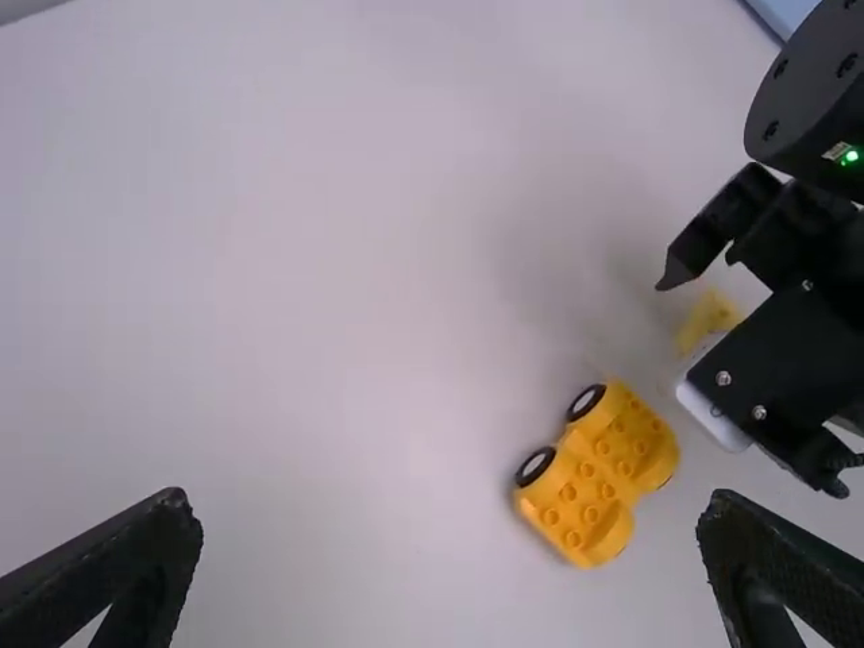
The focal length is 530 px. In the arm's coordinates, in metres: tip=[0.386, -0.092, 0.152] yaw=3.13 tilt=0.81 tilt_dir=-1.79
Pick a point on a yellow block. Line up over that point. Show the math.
Yellow block: at (709, 323)
Where the gripper would land: (370, 515)
Error right in the image ~ 0.206 m
Error up in the image ~ 0.112 m
Image right, in the arm's axes = (cos(yaw), sin(yaw)) = (cos(3.13), sin(3.13)) = (-1.000, 0.012)
Image up, in the arm's axes = (-sin(yaw), cos(yaw)) = (-0.012, -1.000)
Move = error right * image right + error up * image up = 0.206 * (-1.000, 0.012) + 0.112 * (-0.012, -1.000) = (-0.207, -0.110) m
Target = tip + move = (0.386, -0.092) + (-0.207, -0.110) = (0.179, -0.202) m
Length of the move = sqrt((-0.207)**2 + (-0.110)**2) = 0.234 m
Already lined up (within 0.02 m)? 0.234 >= 0.02, so no
